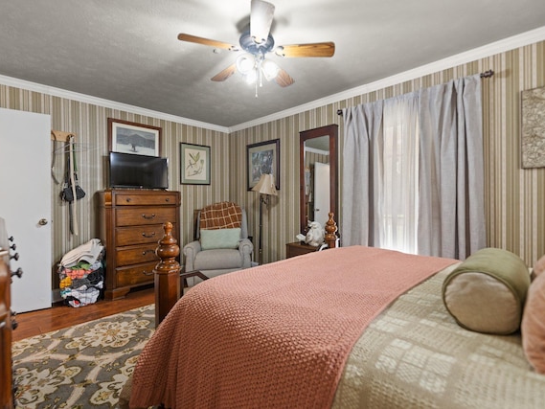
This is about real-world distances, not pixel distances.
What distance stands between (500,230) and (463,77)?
138cm

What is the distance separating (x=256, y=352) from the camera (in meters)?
0.87

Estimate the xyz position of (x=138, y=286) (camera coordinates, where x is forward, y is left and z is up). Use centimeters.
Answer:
(363, 177, -108)

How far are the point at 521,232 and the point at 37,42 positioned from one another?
4.21 metres

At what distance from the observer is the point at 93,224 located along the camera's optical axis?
3.52 m

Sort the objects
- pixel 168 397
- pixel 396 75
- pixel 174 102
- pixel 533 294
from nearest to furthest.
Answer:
pixel 533 294
pixel 168 397
pixel 396 75
pixel 174 102

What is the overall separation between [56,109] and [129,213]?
1452 mm

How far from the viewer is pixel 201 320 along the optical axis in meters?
1.10

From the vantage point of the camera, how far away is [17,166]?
273cm

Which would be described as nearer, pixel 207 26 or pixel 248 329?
pixel 248 329

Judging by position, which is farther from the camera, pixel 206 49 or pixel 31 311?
pixel 31 311

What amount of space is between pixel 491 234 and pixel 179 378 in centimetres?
266

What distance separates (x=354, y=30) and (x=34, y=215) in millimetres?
3463

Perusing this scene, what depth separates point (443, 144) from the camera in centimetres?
255

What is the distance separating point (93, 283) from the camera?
3153mm

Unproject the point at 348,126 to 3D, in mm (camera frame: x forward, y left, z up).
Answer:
(3247, -873, 899)

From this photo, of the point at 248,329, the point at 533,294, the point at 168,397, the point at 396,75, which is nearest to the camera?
the point at 533,294

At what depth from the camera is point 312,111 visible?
147 inches

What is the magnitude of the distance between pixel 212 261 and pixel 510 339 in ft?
10.0

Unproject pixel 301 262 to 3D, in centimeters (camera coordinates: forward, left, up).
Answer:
(171, -17, -36)

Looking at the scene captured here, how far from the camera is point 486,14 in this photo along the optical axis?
1.97 m

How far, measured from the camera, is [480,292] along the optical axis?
2.68 feet

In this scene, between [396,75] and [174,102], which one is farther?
[174,102]
